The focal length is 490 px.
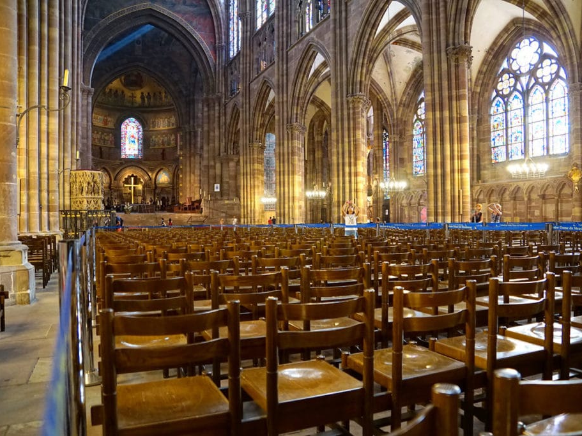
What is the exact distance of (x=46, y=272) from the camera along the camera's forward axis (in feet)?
34.4

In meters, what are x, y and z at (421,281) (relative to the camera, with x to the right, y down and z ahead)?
(1.15, 0.56, 4.28)

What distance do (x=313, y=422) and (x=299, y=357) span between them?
8.86ft

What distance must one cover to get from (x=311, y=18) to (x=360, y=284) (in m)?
27.3

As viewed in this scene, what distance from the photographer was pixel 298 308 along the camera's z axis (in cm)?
265

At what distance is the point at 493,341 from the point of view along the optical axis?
298 centimetres

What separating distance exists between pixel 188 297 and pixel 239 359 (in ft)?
4.83

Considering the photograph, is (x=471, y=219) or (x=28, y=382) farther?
(x=471, y=219)

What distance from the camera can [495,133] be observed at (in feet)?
96.9

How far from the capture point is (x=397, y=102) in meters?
34.7

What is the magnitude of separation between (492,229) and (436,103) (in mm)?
6990

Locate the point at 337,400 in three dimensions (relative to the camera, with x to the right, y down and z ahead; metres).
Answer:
(0.24, 0.95, 2.54)

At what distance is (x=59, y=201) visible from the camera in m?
20.0

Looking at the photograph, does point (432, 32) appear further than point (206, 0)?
No

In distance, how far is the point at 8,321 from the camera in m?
6.68

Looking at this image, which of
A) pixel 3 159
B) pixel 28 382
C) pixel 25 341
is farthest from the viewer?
pixel 3 159

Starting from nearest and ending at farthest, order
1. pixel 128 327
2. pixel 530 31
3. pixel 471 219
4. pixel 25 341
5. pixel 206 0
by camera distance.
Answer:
pixel 128 327
pixel 25 341
pixel 471 219
pixel 530 31
pixel 206 0

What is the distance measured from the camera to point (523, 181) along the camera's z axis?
1070 inches

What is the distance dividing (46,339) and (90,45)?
38069 mm

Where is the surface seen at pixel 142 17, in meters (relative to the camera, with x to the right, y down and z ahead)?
(-12.20, -16.45, 39.97)

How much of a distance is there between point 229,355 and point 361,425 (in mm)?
852

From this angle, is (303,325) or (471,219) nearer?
(303,325)

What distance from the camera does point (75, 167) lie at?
24.0m
